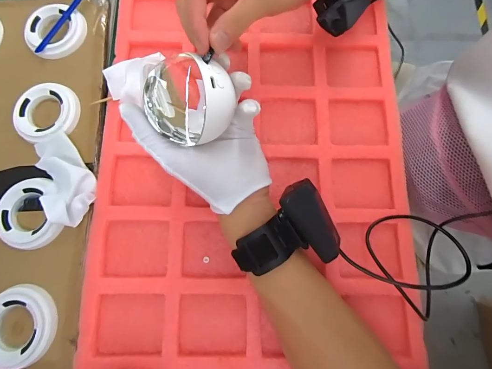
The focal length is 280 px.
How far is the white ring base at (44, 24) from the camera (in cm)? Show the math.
Edge pixels: (23, 30), (87, 30)
Real span ≈ 7.8 cm
Apparent span = 87 - 23 = 64 px
Depth = focal length · real span / apparent span = 280 · 7.8 / 64 = 34.1 cm
